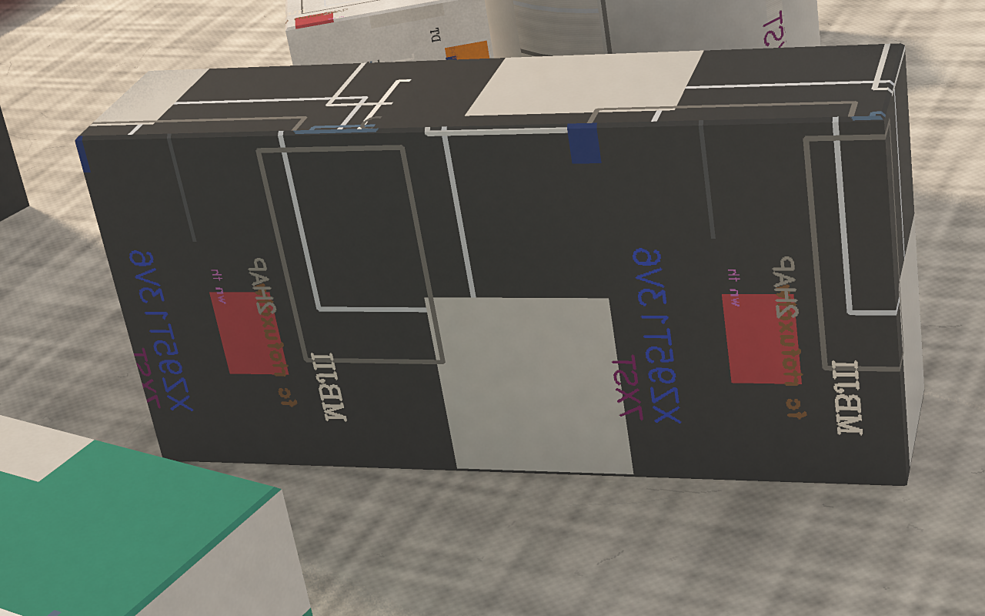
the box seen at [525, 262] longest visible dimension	18 centimeters
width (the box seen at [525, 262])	10 centimeters
